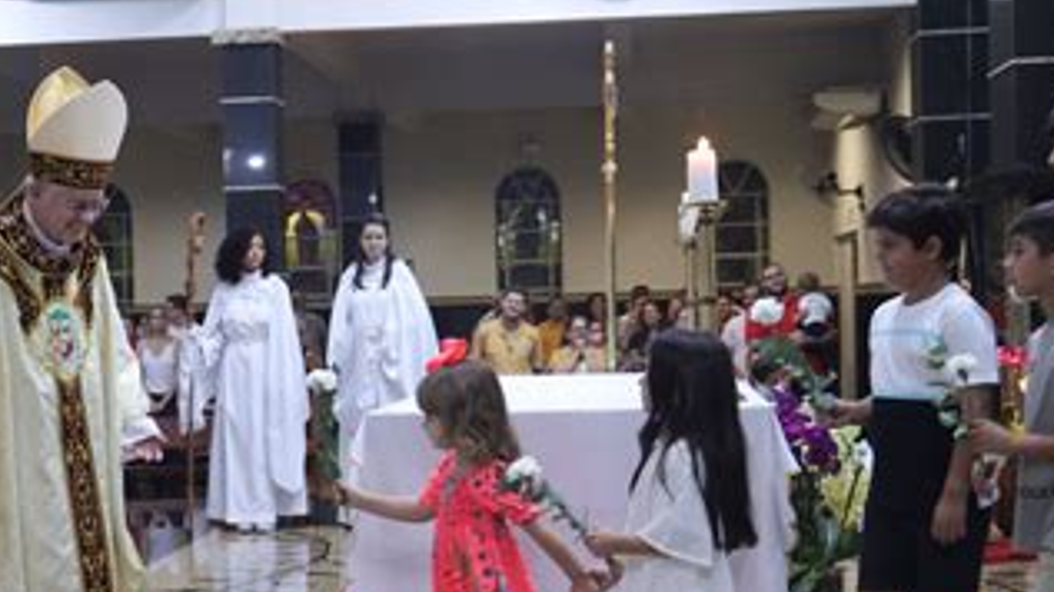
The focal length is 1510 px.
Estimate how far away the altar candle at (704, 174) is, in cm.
421.9
